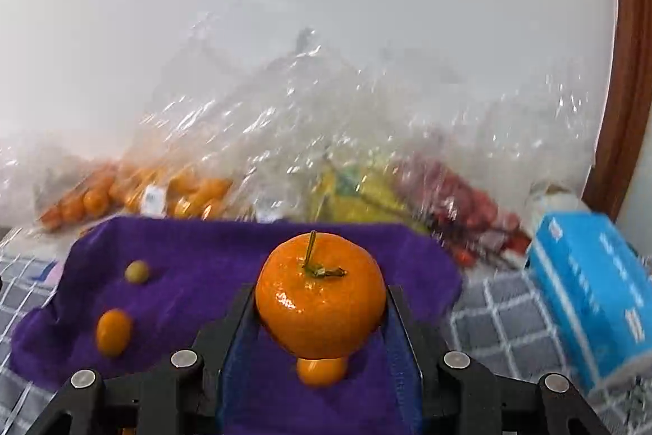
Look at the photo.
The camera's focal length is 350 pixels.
Since the mandarin won't move, the blue box seen at (601, 301) must go to the left in the image to meet it.
toward the mandarin, the camera-relative depth direction for the blue box seen at (601, 301): closer
